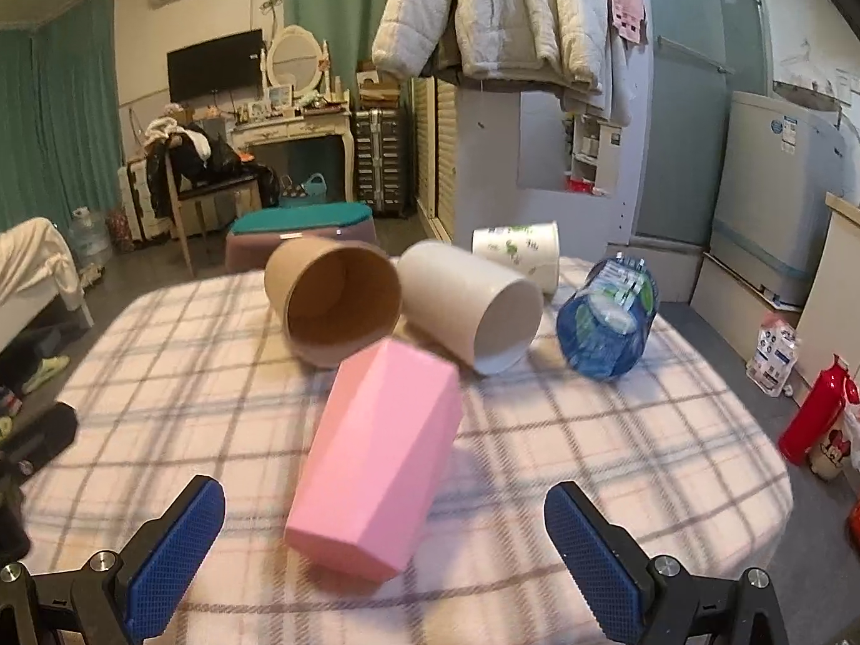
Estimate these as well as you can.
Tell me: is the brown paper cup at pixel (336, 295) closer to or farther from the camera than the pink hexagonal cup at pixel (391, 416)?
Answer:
farther
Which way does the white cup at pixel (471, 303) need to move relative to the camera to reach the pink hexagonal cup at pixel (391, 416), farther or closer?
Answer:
closer
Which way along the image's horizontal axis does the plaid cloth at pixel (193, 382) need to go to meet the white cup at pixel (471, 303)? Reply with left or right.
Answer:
right
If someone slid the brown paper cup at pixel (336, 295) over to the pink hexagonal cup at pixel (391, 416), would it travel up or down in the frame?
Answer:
down
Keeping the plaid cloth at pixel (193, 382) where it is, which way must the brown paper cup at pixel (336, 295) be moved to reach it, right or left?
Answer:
left
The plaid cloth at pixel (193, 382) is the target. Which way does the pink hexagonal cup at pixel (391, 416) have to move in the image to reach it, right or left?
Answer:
left
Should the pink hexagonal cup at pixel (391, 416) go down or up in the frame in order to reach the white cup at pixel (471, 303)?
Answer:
up
